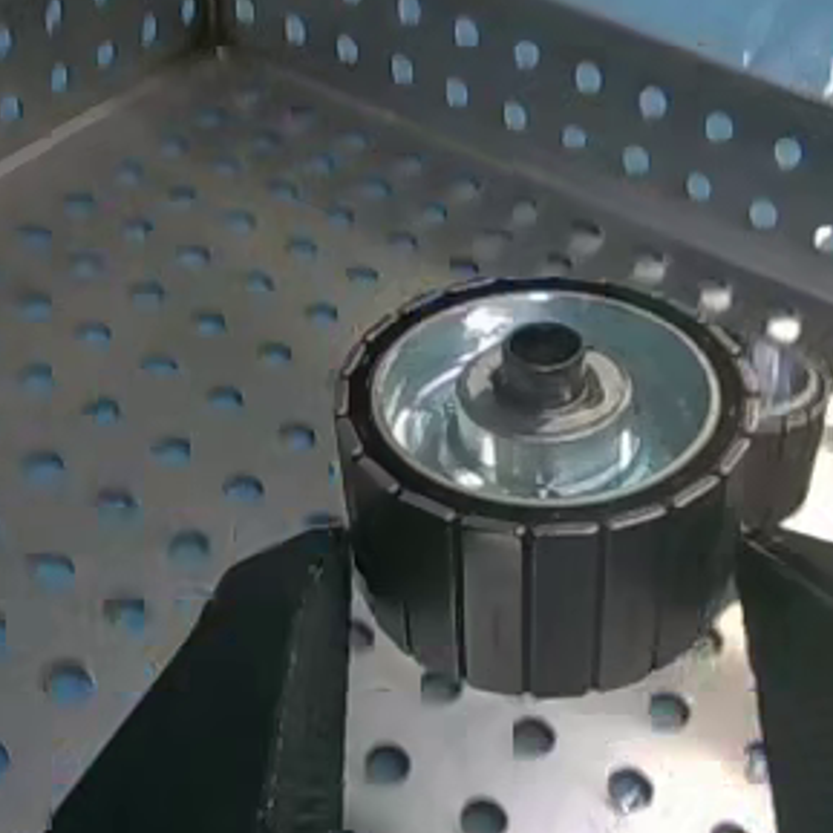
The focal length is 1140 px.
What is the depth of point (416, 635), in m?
0.114
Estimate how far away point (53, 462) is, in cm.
17.7
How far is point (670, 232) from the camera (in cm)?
23.3
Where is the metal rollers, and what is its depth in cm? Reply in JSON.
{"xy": [543, 477], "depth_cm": 9.8}
